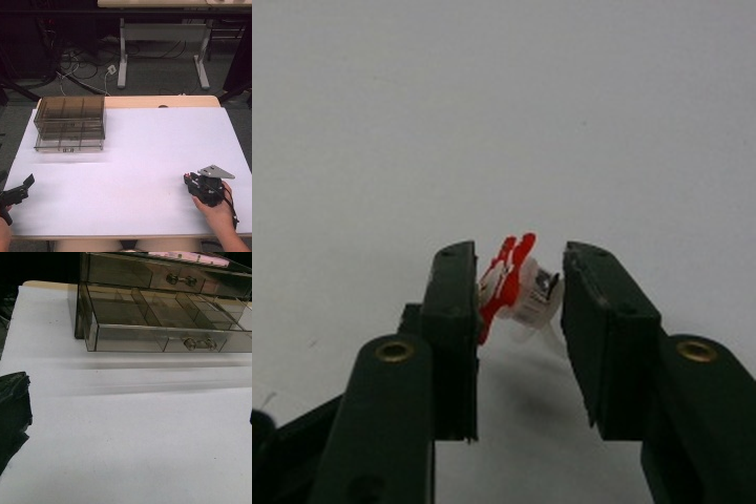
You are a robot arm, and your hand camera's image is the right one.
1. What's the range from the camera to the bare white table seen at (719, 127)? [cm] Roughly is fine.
about 20 cm
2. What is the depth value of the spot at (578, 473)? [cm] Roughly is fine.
about 12 cm
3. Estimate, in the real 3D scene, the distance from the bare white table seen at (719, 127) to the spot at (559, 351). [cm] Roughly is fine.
about 13 cm
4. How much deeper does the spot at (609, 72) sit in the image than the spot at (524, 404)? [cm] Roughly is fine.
about 9 cm
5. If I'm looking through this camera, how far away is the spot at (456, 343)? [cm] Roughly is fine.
about 8 cm
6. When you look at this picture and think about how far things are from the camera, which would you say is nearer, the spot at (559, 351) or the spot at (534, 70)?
the spot at (559, 351)
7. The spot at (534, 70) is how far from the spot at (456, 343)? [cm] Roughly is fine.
about 18 cm
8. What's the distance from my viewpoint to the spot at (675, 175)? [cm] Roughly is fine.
about 18 cm
